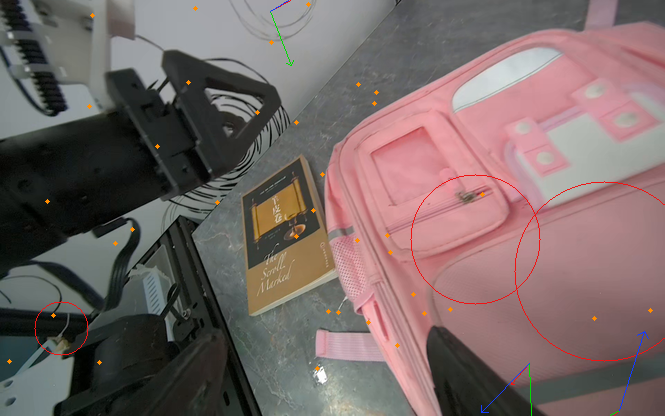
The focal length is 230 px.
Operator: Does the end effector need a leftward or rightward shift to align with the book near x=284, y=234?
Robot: Left.
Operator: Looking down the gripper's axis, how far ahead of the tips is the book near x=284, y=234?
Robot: 0.239 meters.
